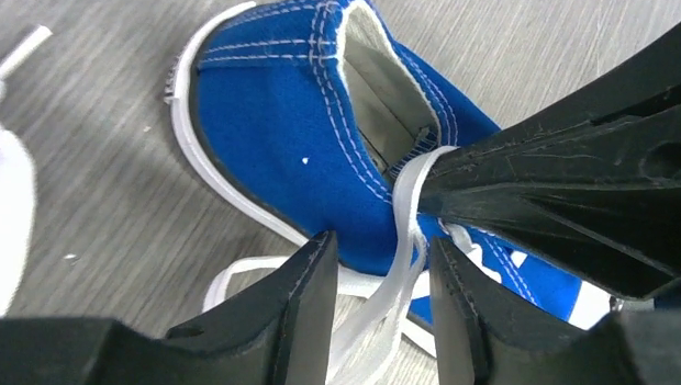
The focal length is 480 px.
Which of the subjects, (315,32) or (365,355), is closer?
(315,32)

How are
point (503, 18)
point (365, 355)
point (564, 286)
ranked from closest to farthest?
point (365, 355) → point (564, 286) → point (503, 18)

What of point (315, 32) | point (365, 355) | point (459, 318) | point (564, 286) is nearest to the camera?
point (459, 318)

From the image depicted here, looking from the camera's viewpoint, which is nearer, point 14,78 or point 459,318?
point 459,318

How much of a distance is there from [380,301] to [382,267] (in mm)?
14

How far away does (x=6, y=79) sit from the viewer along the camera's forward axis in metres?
0.139

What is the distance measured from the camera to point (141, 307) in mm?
162

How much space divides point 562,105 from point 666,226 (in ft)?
0.144

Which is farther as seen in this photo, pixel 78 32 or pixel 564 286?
pixel 564 286

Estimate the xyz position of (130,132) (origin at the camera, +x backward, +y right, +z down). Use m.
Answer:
(-0.156, -0.066, -0.019)

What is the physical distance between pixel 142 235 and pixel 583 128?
0.447 feet

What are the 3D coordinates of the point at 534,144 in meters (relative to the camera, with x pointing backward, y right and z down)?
(-0.122, 0.052, -0.013)

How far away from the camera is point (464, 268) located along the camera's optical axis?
0.104 meters

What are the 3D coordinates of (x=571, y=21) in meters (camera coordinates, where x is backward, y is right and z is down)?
(-0.279, 0.144, -0.107)

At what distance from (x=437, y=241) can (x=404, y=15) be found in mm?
125

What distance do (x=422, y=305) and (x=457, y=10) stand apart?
142 mm

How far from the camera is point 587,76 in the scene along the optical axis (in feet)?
0.957

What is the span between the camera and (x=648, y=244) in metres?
0.121

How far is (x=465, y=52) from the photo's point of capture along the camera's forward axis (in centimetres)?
23.2

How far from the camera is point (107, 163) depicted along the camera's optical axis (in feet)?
0.503

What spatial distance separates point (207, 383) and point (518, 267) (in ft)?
0.569

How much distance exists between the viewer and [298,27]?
11.9cm

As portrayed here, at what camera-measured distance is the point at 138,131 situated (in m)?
0.157
